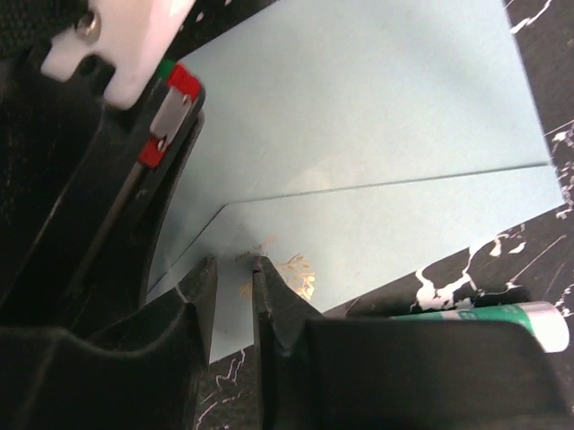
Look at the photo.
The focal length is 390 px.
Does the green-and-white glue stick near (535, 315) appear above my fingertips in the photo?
No.

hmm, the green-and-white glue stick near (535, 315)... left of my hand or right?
Right, as far as I can tell.

